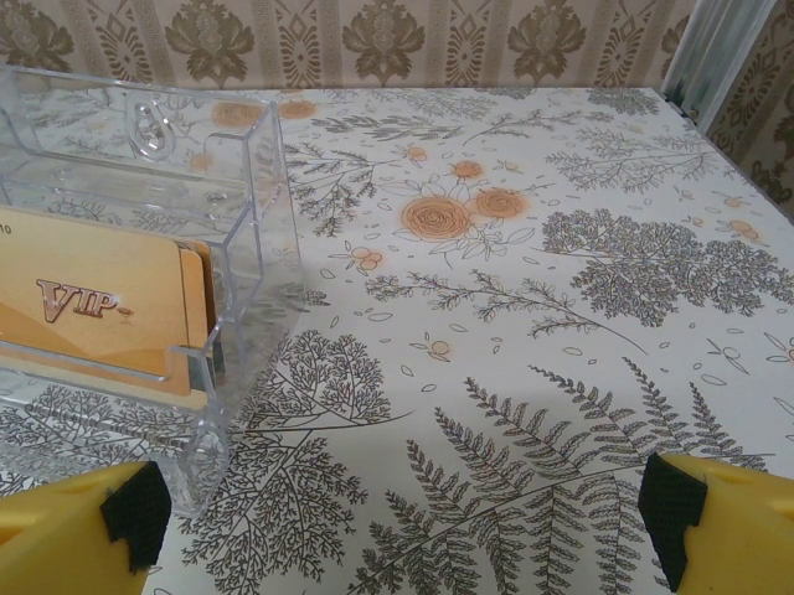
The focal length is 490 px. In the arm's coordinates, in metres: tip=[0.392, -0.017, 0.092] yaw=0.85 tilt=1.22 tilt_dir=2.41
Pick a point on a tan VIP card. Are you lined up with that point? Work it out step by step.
Tan VIP card: at (93, 304)
Spot straight below the gripper: (399, 591)
Gap right in the picture: about -0.092 m
Gap up in the picture: about 0.060 m
Picture right, in the arm's axes = (cos(yaw), sin(yaw)) = (cos(0.85), sin(0.85)) = (0.660, 0.751)
Picture up, in the arm's axes = (-sin(yaw), cos(yaw)) = (-0.751, 0.660)
Move = gap right * picture right + gap up * picture up = -0.092 * (0.660, 0.751) + 0.060 * (-0.751, 0.660) = (-0.106, -0.029) m
Goal = tip + move = (0.392, -0.017) + (-0.106, -0.029) = (0.286, -0.046) m
Length of the move = sqrt((-0.106)^2 + (-0.029)^2) = 0.110 m
Lined up (within 0.02 m)? 0.110 >= 0.02, so no
